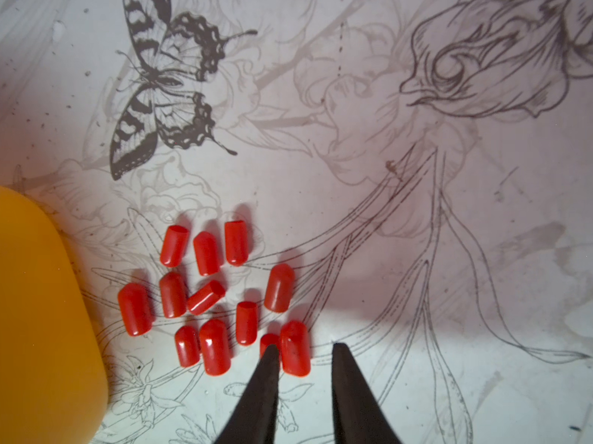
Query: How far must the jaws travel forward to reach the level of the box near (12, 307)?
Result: About 14 mm
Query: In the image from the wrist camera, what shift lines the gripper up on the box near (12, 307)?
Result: Left 124 mm, up 9 mm
